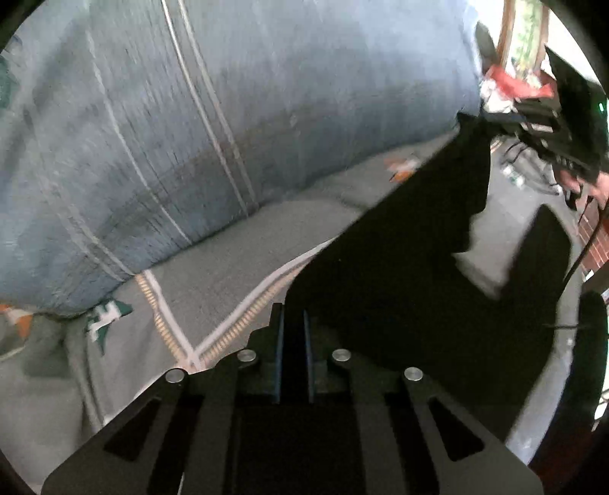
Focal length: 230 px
[request] the depth at the point at (387, 202)? (in cm) A rough figure will do. Number only.
[reply] 17
[request] Work out how far the big blue striped pillow seen at (266, 114) is from the camera's viewpoint. (in cm) A rough figure will do. Number only.
[reply] 21
[request] Find which of the point at (358, 184) and the grey patterned bedspread seen at (236, 262) lies farther from the camera.
[reply] point at (358, 184)
[request] How far away does the point at (276, 209) sit from the point where this was shot? (in cm) A rough figure will do. Number only.
[reply] 25
[request] Give me the range from the camera to the point at (428, 137). (in cm) A rough figure will do. Number only.
[reply] 36
[request] Estimate how far the big blue striped pillow seen at (266, 114) lies from the point at (324, 65) in the physical scene. (in cm) A rough figure will do. Number only.
[reply] 9
[request] What's the z-distance of the point at (324, 65) from the camera? (in cm) A rough figure will do. Number only.
[reply] 20
